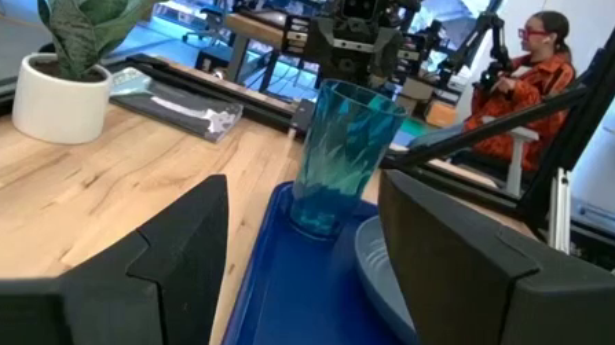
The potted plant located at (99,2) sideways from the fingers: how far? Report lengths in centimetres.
Left by 18cm.

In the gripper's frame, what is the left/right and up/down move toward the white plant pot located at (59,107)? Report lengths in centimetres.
Left by 23cm, then down by 10cm.

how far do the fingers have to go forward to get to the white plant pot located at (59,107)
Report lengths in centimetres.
36cm.

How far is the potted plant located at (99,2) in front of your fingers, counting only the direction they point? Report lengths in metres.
0.38m.

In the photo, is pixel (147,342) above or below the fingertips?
Below.

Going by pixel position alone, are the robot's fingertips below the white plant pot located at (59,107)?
Yes.

